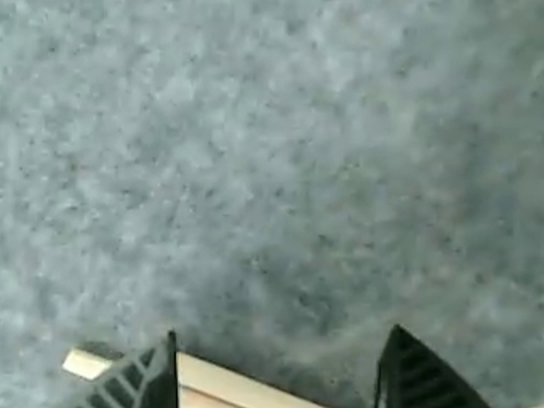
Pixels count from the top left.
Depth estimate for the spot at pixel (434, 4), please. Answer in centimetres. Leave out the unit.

13.1

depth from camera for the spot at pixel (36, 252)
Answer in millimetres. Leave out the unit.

131

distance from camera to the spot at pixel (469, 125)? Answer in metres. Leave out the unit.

0.136

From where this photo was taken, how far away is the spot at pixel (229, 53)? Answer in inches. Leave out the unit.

5.1

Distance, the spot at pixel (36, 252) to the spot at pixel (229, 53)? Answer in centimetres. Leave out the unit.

5.0

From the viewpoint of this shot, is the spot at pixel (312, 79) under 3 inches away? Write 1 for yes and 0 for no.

0

